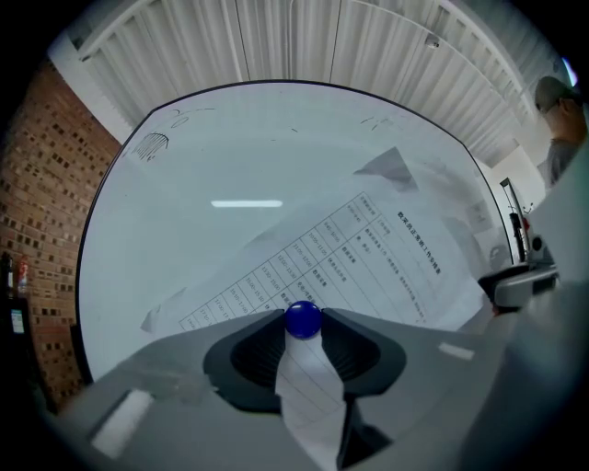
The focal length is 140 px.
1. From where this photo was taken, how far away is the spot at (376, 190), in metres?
0.140 metres
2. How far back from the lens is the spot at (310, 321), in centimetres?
9.8 centimetres
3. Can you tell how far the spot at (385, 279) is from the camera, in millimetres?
115 millimetres
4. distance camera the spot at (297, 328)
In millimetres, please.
96 millimetres
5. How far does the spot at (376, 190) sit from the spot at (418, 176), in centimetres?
9.3 centimetres
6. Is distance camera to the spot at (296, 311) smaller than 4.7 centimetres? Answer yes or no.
no
